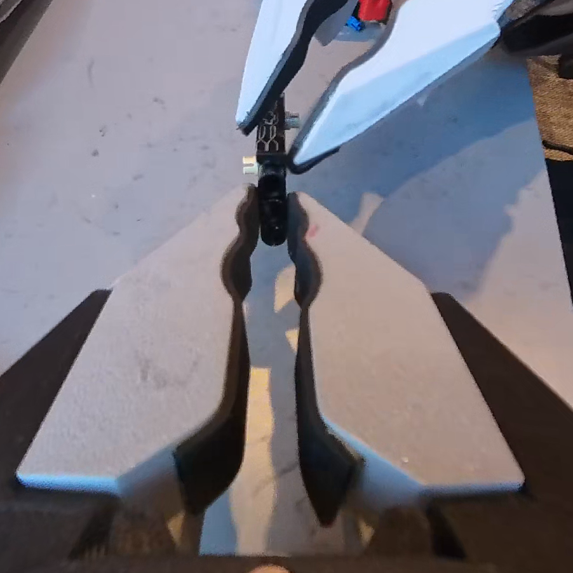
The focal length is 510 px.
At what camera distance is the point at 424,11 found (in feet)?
0.428

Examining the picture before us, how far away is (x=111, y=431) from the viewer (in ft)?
0.235

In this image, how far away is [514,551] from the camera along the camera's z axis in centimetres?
6.1

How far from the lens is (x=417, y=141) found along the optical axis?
0.807 feet

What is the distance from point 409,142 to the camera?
0.245 m

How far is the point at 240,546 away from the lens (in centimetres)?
16.7

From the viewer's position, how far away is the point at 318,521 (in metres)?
0.171

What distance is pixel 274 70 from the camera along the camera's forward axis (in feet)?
0.448

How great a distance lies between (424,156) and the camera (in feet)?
0.794
